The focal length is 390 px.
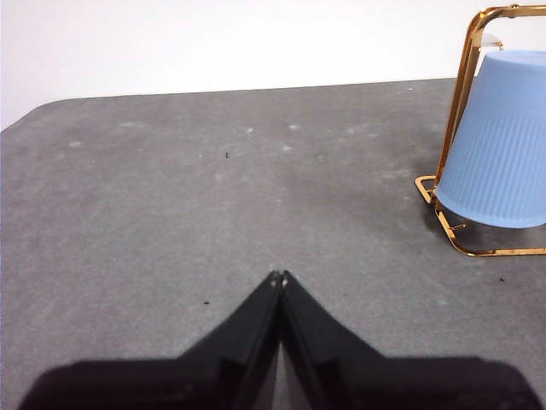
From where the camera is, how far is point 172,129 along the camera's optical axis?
0.561m

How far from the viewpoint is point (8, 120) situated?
2.350 ft

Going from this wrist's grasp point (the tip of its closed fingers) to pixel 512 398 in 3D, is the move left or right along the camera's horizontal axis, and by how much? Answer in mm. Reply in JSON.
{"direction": "right", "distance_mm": 32}

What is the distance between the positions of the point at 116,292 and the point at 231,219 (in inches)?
4.66

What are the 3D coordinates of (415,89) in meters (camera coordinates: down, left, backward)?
(-0.202, -0.236, -0.677)

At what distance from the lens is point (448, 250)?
1.045 ft

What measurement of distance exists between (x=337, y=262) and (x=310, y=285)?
3.4 cm

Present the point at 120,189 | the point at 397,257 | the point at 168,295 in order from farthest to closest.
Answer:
1. the point at 120,189
2. the point at 397,257
3. the point at 168,295

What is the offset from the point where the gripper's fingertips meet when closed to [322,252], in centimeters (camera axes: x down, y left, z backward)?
(1.2, -3.6, -18.9)

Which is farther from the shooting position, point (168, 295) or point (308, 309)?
point (168, 295)

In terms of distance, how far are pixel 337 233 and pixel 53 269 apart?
237mm

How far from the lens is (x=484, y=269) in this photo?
0.299 meters

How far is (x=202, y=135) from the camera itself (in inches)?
21.19

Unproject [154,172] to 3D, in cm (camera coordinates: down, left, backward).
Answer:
(-3.8, 14.4, -44.7)

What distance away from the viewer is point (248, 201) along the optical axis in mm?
392

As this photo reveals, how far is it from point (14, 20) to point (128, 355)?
65.0 centimetres

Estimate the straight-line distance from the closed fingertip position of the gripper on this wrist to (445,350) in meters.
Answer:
0.162

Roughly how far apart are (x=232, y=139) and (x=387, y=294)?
32.0cm

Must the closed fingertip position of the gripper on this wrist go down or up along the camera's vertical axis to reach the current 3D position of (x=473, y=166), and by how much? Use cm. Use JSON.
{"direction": "up", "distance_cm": 5.5}

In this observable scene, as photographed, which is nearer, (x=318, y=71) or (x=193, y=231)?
(x=193, y=231)

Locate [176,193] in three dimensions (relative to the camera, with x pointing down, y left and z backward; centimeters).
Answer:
(-1.3, 10.9, -40.9)

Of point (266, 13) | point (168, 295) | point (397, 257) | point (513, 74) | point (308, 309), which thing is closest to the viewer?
point (308, 309)

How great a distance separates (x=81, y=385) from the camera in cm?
5.3

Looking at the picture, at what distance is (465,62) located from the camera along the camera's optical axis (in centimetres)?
29.8

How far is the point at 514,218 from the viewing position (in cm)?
26.6

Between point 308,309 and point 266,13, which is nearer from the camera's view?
point 308,309

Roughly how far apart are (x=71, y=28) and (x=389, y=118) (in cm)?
53.9
